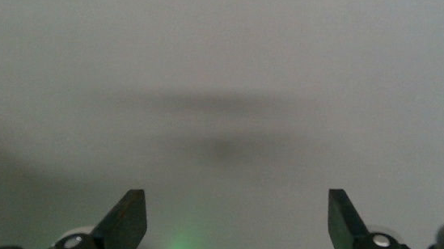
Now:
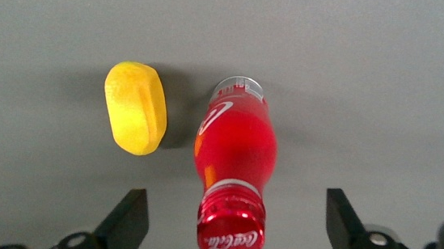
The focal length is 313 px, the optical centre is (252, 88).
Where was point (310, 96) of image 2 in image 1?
out of view
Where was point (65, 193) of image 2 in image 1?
[80, 13]
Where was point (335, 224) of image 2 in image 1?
on the gripper
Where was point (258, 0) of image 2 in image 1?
out of view
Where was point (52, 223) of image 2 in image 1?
[73, 36]
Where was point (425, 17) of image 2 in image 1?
out of view
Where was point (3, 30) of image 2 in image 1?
out of view
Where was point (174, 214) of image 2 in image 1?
[151, 33]
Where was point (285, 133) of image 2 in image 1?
out of view
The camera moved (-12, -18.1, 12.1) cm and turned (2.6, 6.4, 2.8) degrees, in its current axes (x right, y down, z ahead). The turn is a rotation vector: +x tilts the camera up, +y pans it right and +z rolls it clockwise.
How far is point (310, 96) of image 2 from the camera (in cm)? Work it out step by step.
Match in image 1: out of view, so can't triangulate
Depth ≈ 29.4 cm
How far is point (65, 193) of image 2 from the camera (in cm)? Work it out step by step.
Match in image 1: (80, 13)
Lens distortion: small
Without the rotation = (80, 13) rotated by (-2.6, -6.4, -2.8) degrees = (30, 33)
Parallax in y = 33 − 193 = -160 px
Pixels from centre = 33 − 88 = -55 px
Depth = (focal length × move down − pixels from centre × move ahead) ÷ parallax = (313 × (-18.1) − (-55) × 12.1) ÷ (-160) = (-5665.3 − (-665.5)) ÷ (-160) = -4999.8 ÷ (-160) = 31.2 cm
